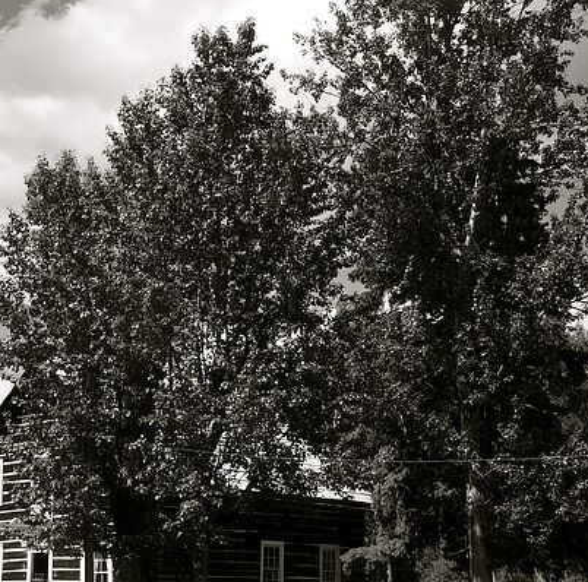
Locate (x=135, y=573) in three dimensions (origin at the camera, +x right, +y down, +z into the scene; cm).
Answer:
(-456, 810, 2783)

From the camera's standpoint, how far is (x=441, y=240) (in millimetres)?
30214

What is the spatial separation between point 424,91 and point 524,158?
3.85 meters

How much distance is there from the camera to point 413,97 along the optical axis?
30.6 metres

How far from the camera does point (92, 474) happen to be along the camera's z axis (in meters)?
26.1

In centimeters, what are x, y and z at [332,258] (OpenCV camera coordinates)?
(115, -99, 2878)

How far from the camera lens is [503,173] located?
30.5 meters

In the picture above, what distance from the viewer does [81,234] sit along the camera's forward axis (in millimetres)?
28342

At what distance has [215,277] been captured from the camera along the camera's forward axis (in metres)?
26.7

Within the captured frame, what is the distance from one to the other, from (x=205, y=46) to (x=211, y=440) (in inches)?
452

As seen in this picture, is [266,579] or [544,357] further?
[266,579]

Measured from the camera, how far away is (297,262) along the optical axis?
2740cm

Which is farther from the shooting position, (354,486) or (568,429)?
(568,429)

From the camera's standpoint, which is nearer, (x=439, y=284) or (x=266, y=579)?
(x=439, y=284)

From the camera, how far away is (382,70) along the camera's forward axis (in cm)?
3110

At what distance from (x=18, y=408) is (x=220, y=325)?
1186 centimetres

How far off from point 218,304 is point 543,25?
13.9 m

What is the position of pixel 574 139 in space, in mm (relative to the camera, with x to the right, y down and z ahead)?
(8555, -4646, 29645)

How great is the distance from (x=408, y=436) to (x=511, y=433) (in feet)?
14.2

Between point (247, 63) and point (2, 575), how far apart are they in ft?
71.6

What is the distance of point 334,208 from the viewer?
29937 millimetres
